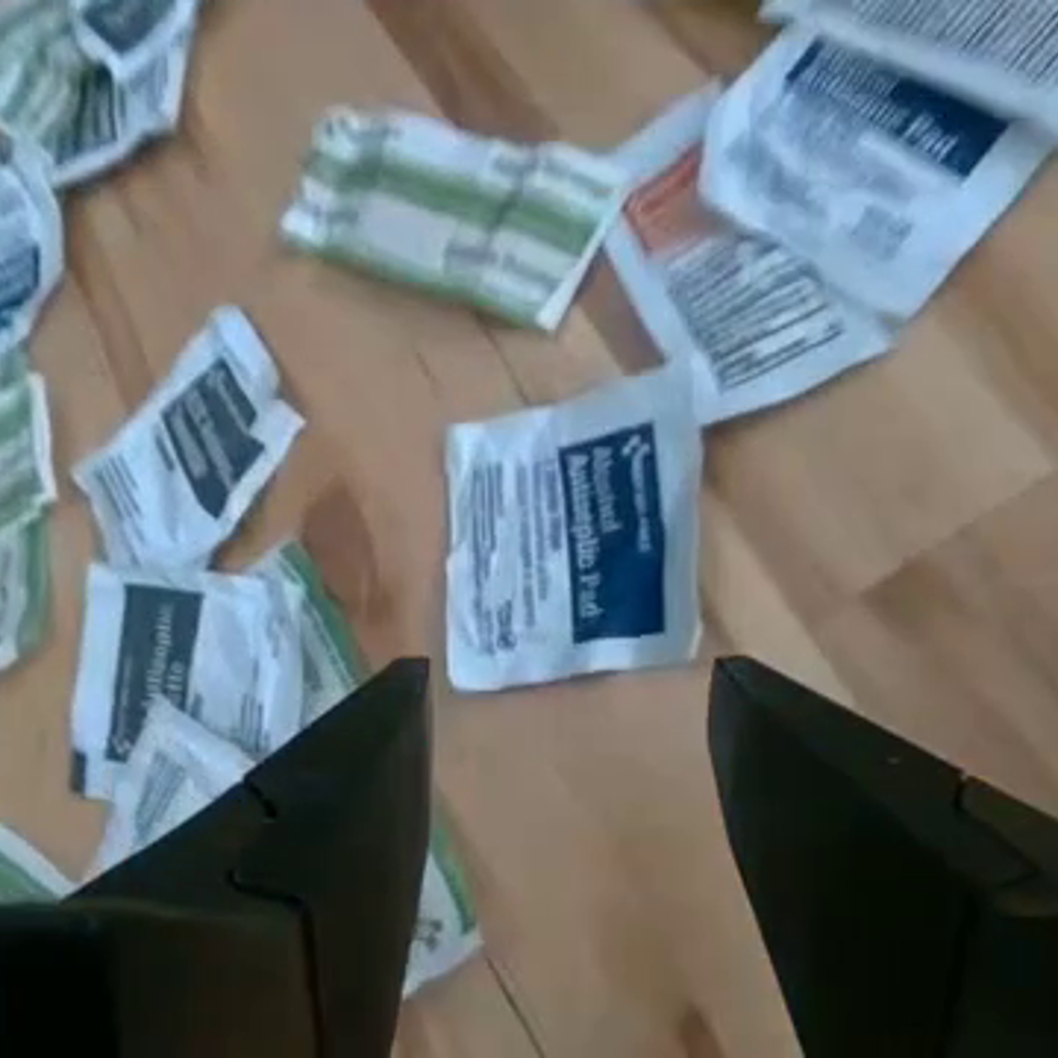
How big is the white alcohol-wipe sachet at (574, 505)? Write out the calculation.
Actual size: about 4.9 cm
Opposite edges: (574, 401), (574, 674)
Apparent size = 674 - 401 = 273 px
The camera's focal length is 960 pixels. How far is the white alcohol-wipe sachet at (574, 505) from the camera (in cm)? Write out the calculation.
Distance from the camera = focal length * actual size / apparent size = 960 * 4.9 / 273 = 17.2 cm
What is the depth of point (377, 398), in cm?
19.1
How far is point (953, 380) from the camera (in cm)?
14.8
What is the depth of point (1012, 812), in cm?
6.8
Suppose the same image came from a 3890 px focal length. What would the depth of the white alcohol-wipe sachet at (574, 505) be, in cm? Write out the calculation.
Distance from the camera = focal length * actual size / apparent size = 3890 * 4.9 / 273 = 69.8 cm
